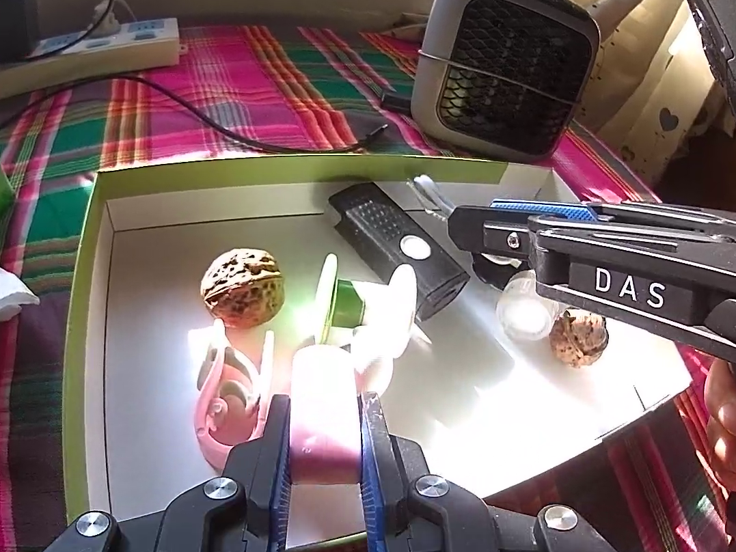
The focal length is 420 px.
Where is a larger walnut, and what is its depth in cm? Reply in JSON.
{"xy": [243, 286], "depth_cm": 14.1}
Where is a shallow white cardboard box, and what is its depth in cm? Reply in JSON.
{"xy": [88, 271], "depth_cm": 13.0}
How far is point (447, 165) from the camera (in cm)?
19.7
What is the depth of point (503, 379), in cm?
16.2
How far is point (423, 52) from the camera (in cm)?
23.4
